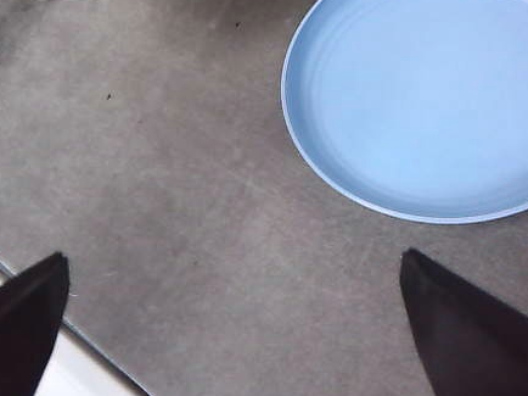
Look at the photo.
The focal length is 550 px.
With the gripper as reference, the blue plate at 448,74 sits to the right.
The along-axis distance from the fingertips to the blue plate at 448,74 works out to 0.24 meters.
